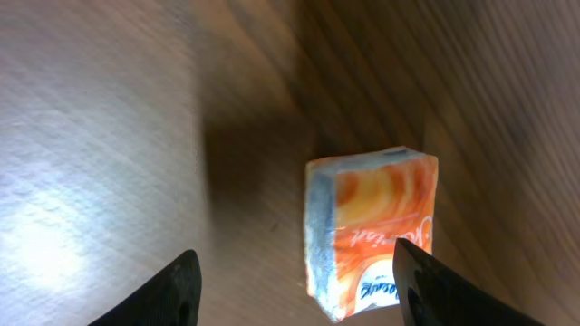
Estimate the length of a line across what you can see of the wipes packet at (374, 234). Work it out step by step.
Physical size ≈ 5.5 cm
Endpoints: (304, 234), (431, 234)
Apparent size = 431 - 304 = 127 px
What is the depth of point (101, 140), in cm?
11.1
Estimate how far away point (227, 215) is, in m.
0.134
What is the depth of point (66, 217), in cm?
11.4
